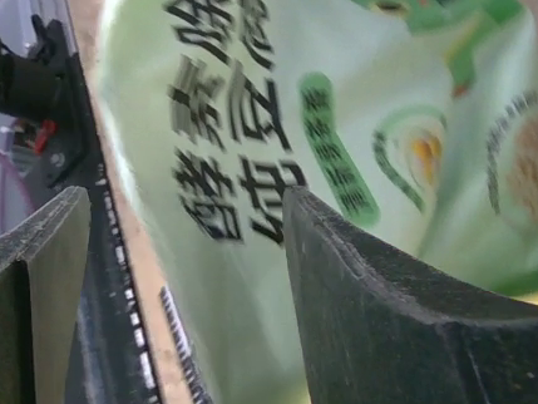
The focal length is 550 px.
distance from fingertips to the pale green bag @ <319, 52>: 7.5 centimetres.
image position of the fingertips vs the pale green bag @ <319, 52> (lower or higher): Lower.
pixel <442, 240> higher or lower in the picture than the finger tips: Lower.
